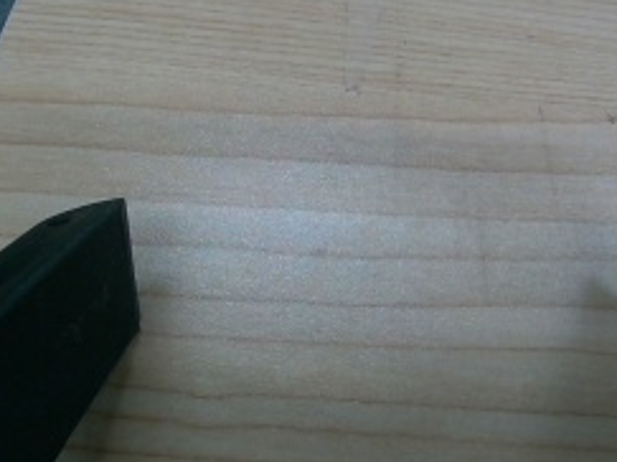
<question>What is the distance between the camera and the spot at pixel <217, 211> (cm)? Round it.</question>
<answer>Roughly 11 cm from the viewpoint.</answer>
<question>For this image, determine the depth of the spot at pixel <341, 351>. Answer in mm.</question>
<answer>I'd say 98 mm.</answer>
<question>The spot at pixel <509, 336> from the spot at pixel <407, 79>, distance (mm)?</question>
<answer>Estimated: 58 mm.</answer>
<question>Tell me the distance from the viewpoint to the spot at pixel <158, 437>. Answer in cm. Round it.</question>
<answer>That's 9 cm.</answer>
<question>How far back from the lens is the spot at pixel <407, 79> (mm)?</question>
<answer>Its depth is about 119 mm.</answer>
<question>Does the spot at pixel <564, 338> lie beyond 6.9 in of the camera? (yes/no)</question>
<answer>No</answer>
